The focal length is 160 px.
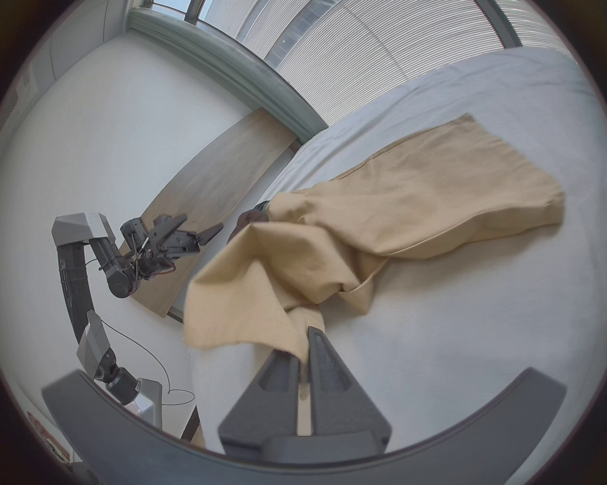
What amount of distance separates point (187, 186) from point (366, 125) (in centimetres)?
93.6

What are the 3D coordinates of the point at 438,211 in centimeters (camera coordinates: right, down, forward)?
(12.6, -2.9, 12.2)

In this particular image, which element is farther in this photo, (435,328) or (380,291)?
(380,291)

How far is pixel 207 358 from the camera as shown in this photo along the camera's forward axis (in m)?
0.304

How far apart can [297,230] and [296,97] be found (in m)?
1.269

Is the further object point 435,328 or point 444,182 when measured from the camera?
point 444,182

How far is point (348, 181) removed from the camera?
0.303 meters

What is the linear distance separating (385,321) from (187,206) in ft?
3.294

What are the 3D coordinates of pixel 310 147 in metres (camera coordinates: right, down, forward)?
(0.048, -0.563, 0.882)

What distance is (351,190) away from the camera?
0.268 m

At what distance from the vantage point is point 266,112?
105.5 cm

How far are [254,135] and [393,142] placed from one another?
107.1 centimetres

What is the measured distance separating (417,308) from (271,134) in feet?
4.370

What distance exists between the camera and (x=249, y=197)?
0.988m

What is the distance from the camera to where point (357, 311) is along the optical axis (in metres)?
0.140

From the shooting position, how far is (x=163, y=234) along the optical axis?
21.0 centimetres

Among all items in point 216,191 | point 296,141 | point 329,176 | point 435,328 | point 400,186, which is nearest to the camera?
point 435,328

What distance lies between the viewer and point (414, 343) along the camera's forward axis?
94 mm

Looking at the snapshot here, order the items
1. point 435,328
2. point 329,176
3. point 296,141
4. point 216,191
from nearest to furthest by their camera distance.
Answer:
point 435,328 → point 329,176 → point 216,191 → point 296,141

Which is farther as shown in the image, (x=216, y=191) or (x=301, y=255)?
(x=216, y=191)

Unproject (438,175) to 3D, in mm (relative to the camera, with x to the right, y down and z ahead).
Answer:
(158, -78, 148)

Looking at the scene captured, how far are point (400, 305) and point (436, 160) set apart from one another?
0.616 ft

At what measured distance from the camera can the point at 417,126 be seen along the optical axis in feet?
0.770
